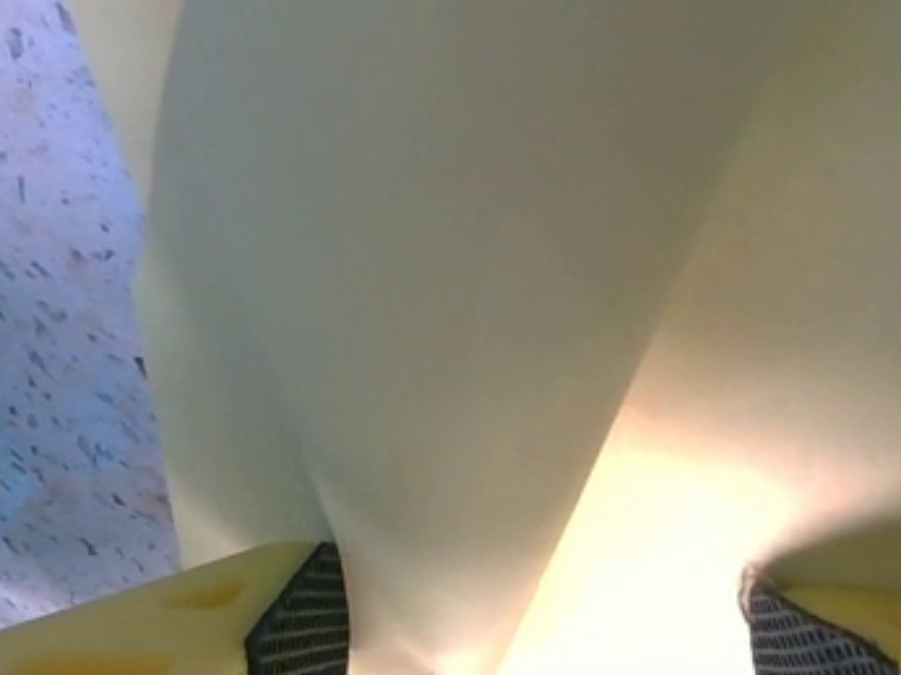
Lining up the fingers on the paper near (587, 100) means moving them 0.0 centimeters right and 4.8 centimeters up.
